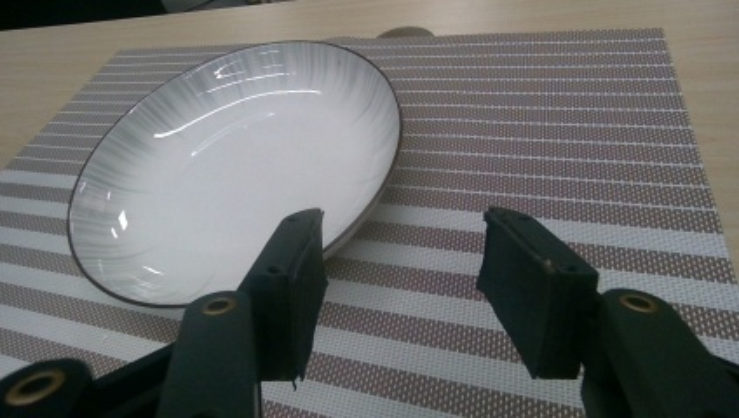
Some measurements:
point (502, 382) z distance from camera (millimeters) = 145
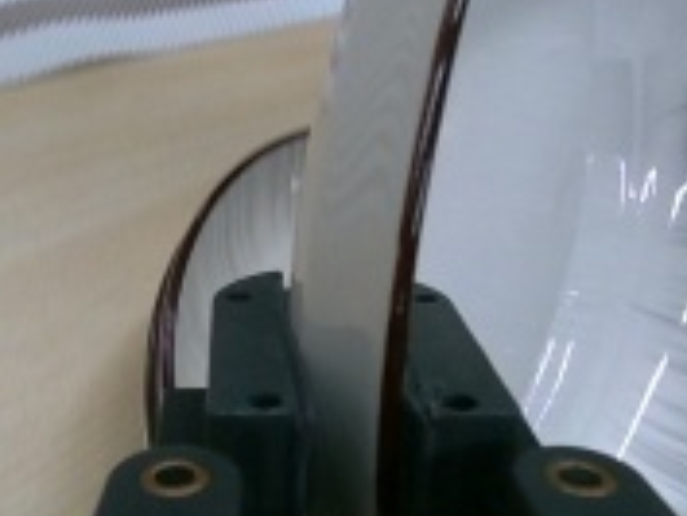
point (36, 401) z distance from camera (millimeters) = 168
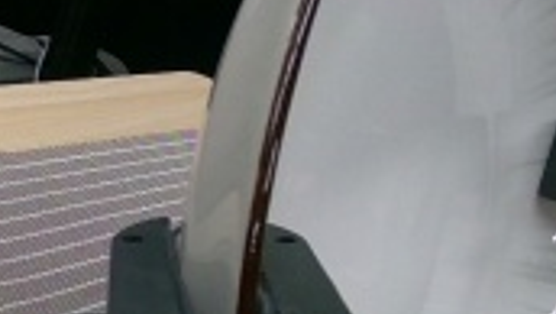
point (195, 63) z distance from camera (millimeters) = 1392
